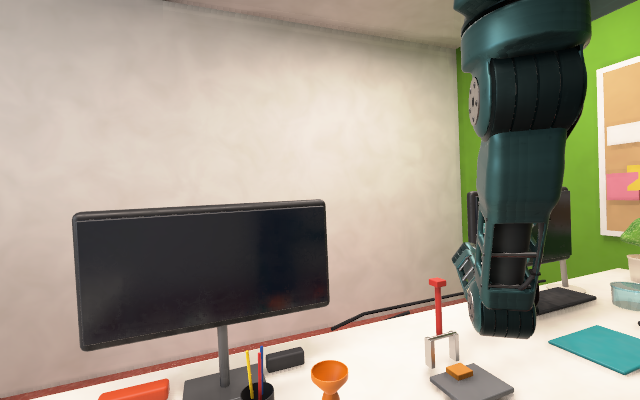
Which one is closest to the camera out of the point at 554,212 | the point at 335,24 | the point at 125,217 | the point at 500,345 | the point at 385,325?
the point at 125,217

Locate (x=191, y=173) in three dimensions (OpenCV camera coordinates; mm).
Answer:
(-1097, -226, 2560)

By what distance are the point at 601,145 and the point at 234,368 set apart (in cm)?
292.9

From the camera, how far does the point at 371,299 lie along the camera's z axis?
125.55 inches

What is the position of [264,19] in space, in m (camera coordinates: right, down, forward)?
(-0.514, -1.670, 2.774)

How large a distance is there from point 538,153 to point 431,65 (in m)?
3.59

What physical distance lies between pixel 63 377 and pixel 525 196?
10.421 ft

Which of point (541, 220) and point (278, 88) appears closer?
point (541, 220)

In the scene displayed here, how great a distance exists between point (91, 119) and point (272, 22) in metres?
1.75

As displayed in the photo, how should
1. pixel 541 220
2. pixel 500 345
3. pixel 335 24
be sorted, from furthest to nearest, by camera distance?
pixel 335 24
pixel 500 345
pixel 541 220

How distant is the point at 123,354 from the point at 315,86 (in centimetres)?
285.6

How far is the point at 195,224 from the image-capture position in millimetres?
858

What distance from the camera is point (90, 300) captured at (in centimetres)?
77.0

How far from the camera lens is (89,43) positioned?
2.30 metres

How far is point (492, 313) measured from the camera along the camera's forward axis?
470 mm

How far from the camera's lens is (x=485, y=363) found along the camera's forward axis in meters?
1.00

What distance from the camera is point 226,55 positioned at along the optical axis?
8.716 ft

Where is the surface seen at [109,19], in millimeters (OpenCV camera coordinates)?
(-1647, -1412, 2346)

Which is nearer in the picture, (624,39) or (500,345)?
(500,345)

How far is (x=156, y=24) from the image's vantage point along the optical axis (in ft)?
8.07

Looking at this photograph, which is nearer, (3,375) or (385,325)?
(385,325)

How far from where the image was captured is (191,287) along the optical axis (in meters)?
0.85

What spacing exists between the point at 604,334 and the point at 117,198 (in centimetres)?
299.0
